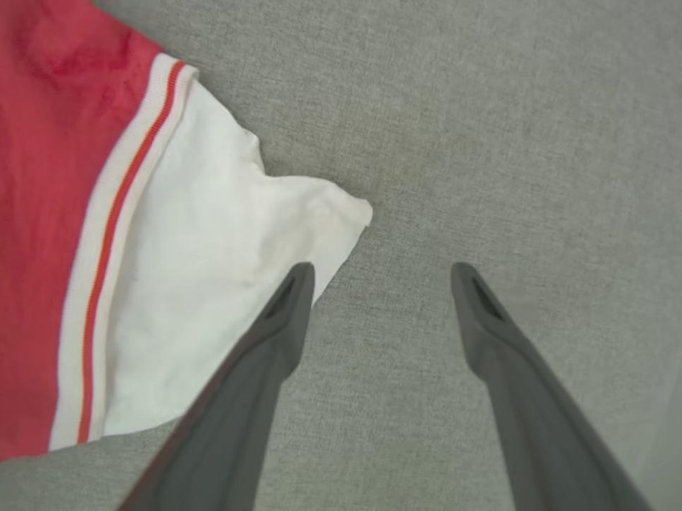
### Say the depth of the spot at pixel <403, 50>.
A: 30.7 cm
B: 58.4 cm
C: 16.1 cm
C

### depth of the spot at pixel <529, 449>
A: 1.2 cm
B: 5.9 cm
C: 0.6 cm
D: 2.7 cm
B

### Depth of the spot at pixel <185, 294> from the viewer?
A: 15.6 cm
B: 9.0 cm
A

